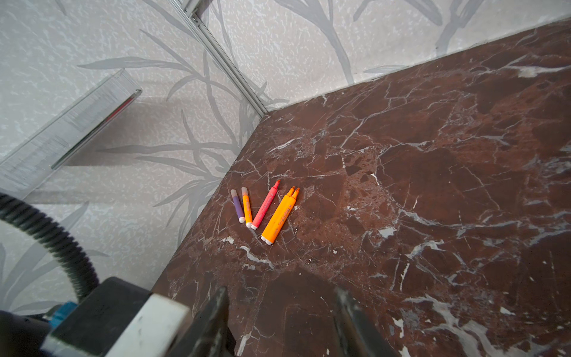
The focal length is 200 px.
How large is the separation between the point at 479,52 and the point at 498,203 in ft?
0.95

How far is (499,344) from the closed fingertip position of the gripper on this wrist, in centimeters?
21.9

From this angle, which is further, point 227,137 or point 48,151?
point 227,137

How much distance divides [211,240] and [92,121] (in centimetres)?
36.4

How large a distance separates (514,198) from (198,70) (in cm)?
79.9

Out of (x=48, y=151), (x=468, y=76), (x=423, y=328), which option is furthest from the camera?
(x=48, y=151)

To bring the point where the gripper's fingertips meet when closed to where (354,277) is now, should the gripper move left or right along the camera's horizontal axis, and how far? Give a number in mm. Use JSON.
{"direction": "right", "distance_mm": 103}

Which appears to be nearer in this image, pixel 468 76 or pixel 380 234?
pixel 380 234

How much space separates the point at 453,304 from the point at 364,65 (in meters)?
0.52

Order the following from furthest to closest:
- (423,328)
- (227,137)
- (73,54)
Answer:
1. (227,137)
2. (73,54)
3. (423,328)

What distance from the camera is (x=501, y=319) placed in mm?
177

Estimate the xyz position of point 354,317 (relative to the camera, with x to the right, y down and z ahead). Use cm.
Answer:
(2.7, 4.6, 7.1)

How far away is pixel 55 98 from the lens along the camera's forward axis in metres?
0.47

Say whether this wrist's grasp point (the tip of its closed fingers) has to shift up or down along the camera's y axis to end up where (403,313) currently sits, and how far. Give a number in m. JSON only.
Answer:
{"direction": "down", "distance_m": 0.085}

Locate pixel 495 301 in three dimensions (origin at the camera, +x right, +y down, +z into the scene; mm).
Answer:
(201, 105, 185)

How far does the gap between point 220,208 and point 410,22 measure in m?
0.61

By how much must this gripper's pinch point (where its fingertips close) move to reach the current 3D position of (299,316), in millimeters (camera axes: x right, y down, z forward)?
(31, 128, 188)

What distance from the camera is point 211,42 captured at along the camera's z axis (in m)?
0.69

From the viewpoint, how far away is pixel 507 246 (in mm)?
200

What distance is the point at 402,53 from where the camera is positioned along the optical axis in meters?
0.47

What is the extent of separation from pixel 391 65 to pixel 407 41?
5.5 cm

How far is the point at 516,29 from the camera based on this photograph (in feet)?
1.16

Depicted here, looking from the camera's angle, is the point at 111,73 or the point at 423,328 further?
the point at 111,73

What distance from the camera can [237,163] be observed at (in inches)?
27.62

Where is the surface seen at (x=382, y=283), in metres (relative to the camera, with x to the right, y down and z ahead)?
(0.127, 0.118, 0.245)

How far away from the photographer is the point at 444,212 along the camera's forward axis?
0.814 ft

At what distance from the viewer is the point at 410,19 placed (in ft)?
1.36
